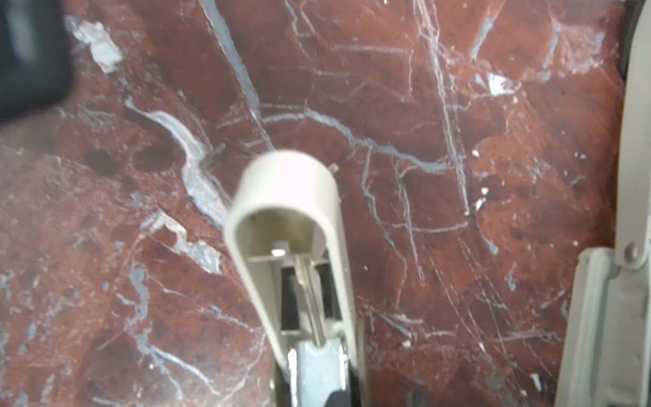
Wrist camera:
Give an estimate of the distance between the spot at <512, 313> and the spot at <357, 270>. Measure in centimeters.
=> roughly 5.8 centimetres
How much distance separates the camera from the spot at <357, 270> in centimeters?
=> Approximately 13.2 centimetres.
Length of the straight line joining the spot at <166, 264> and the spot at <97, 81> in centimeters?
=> Approximately 9.1 centimetres.
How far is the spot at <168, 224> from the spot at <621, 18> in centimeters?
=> roughly 21.5 centimetres
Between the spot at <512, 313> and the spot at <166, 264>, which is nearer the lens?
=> It looks like the spot at <512, 313> is nearer.
